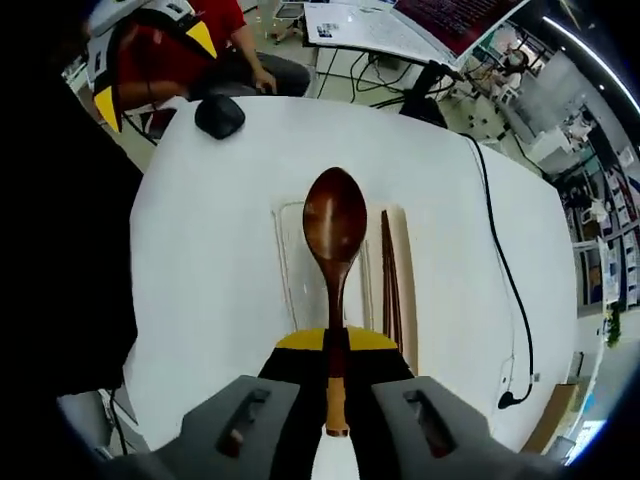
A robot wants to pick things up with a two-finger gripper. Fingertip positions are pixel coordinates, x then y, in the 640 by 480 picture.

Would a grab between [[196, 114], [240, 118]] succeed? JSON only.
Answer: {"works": false, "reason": "finger_hits_object"}

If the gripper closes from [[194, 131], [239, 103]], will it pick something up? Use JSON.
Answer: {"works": true}

